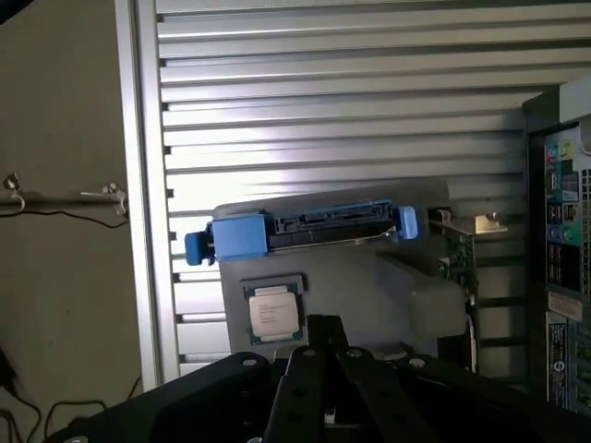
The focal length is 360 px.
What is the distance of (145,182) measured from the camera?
34.2 centimetres

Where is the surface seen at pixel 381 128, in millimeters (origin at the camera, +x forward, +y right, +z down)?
(334, 80, -89)

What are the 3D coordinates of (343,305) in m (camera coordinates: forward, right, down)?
(0.335, 0.045, 0.074)

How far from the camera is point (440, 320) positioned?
0.645 ft

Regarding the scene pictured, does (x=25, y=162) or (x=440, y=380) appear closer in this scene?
(x=440, y=380)

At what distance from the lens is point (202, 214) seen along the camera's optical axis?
340 mm

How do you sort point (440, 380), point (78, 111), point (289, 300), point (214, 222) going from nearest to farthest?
point (440, 380)
point (214, 222)
point (289, 300)
point (78, 111)

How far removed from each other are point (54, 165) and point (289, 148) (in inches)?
48.28

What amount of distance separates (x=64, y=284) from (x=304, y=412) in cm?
144.1

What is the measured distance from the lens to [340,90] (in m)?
0.33

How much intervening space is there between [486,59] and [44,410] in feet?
5.42

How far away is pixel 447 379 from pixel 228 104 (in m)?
0.30

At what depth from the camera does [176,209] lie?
1.114ft

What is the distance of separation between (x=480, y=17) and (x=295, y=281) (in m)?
0.29

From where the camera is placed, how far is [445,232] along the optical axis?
0.906 feet

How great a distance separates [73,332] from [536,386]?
54.66 inches

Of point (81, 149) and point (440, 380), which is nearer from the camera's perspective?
point (440, 380)

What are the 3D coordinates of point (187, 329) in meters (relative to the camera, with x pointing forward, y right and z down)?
(0.344, -0.102, 0.099)

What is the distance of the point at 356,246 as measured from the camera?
0.33 metres

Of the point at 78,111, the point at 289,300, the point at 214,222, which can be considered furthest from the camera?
the point at 78,111

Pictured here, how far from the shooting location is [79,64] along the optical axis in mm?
1208

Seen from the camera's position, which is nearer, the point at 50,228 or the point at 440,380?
the point at 440,380

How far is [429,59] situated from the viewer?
1.083 ft
